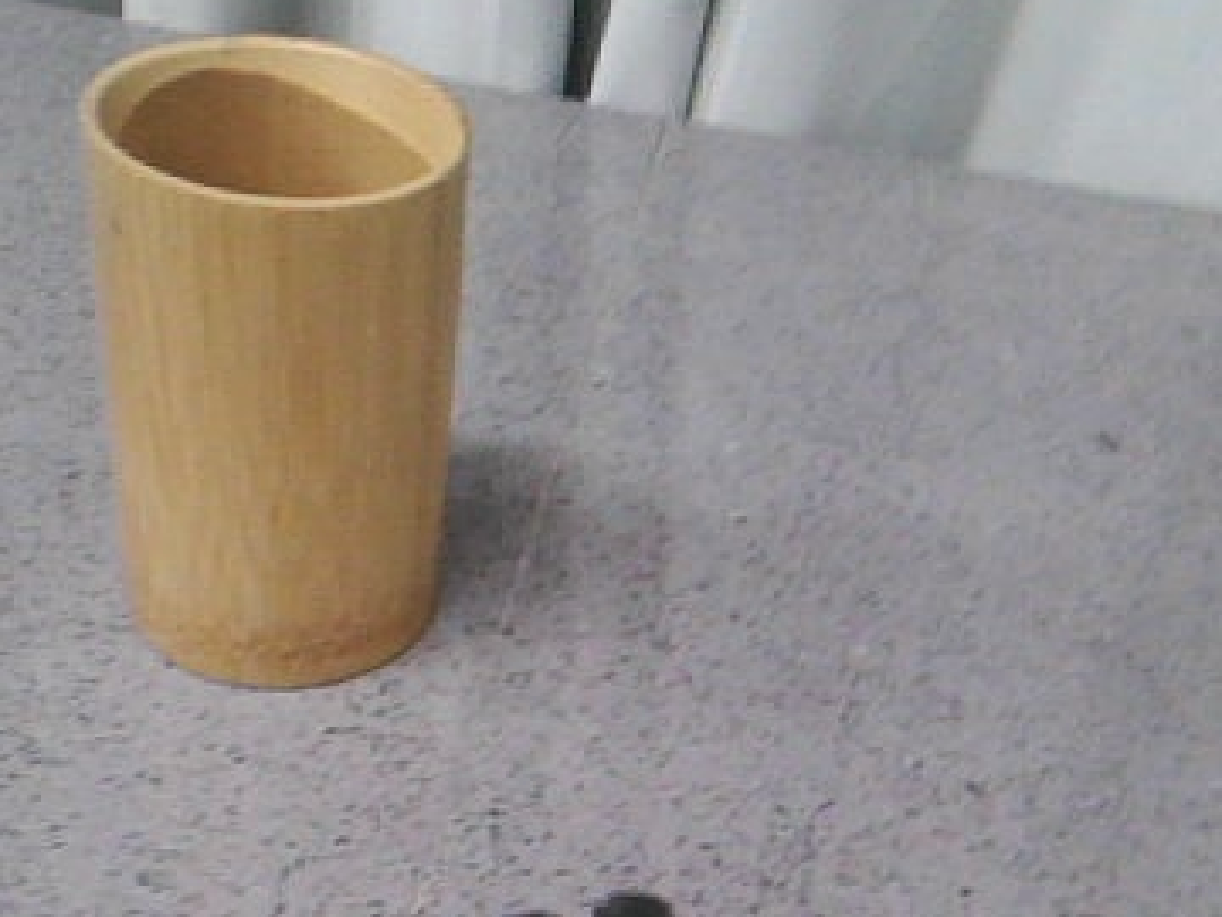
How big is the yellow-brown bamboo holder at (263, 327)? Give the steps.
Physical size ≈ 14.8 cm
Opposite edges: (274, 39), (274, 684)
Size in pixels = 684 - 39 = 645 px
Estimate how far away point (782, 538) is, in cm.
47.5
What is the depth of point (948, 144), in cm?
72.2
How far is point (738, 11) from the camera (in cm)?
66.3
